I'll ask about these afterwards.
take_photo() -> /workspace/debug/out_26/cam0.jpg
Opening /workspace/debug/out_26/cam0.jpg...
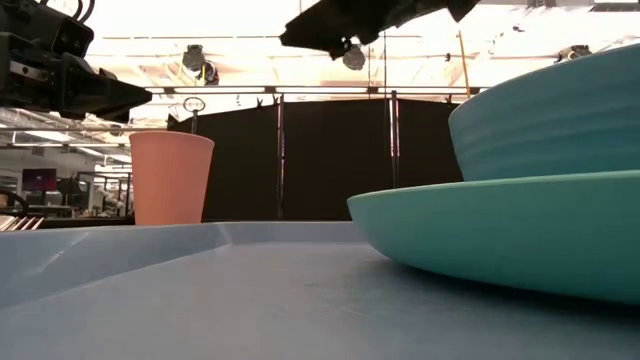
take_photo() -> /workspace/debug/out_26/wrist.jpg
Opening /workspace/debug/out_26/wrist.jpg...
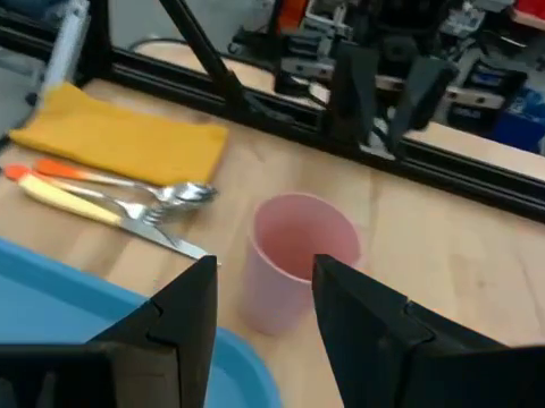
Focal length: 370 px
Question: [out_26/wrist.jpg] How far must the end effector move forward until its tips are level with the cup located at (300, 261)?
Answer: 0.175 m from the fingertips.

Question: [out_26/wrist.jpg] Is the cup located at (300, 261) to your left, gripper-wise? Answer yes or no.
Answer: No.

